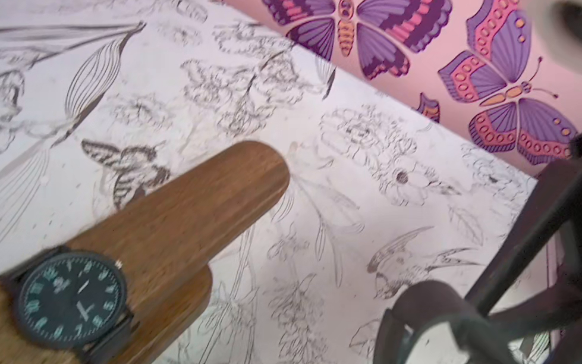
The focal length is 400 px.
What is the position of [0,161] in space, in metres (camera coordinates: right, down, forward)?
(-0.216, -0.015, 0.373)

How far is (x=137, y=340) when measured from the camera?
0.270 m

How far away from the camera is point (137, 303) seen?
8.74 inches

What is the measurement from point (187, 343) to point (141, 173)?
159 millimetres

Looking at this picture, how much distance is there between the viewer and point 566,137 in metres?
0.525

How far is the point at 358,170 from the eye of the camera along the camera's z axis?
0.462 metres

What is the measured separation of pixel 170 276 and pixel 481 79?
51.0cm

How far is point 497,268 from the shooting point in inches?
5.37

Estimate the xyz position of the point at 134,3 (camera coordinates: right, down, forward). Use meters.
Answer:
(-0.202, -0.228, 0.608)

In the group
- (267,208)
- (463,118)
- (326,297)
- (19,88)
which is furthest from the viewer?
(463,118)

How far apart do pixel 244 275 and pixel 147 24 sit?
0.382 meters

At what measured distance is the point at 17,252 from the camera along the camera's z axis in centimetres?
32.1

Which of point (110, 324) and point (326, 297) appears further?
point (326, 297)

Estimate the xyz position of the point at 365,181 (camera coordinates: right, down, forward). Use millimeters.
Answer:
(87, 0, 452)

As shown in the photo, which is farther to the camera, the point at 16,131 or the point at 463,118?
the point at 463,118

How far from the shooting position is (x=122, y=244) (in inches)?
9.27

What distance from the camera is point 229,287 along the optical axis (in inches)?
12.93

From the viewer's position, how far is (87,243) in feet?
0.763

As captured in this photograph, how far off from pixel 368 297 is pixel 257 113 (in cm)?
25.0

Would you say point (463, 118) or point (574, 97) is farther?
point (463, 118)

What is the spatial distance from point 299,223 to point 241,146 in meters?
0.109

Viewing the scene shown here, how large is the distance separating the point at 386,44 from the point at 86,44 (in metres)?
0.388

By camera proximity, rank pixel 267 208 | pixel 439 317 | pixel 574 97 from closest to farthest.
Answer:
pixel 439 317, pixel 267 208, pixel 574 97
